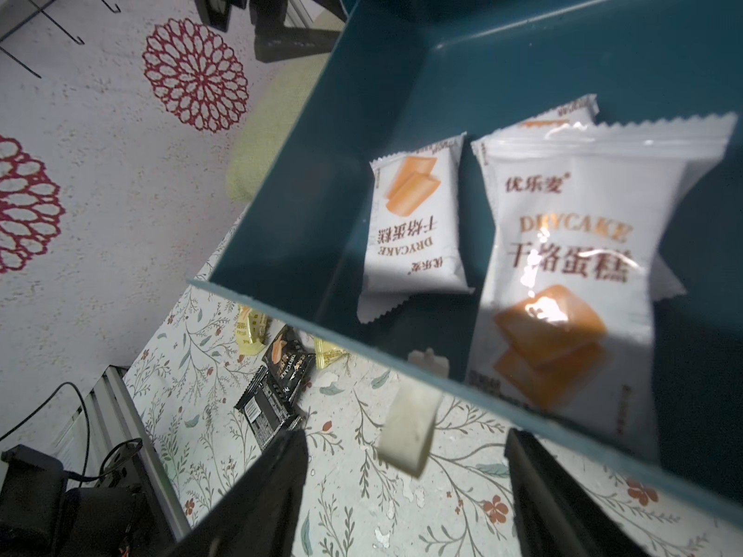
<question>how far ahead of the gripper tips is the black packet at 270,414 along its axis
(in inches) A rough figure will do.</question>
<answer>Something like 6 inches.</answer>
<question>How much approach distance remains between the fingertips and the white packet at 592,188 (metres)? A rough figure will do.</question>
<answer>0.02 metres in the pointing direction.</answer>
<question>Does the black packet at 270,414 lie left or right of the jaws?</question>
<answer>That's left.</answer>
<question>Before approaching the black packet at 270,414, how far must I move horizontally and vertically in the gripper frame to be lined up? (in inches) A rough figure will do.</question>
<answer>It's 6 inches left and 7 inches down.</answer>
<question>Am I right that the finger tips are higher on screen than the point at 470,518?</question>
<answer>Yes.</answer>
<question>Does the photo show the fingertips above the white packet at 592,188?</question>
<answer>No.</answer>
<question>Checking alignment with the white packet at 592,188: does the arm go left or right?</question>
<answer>That's right.</answer>
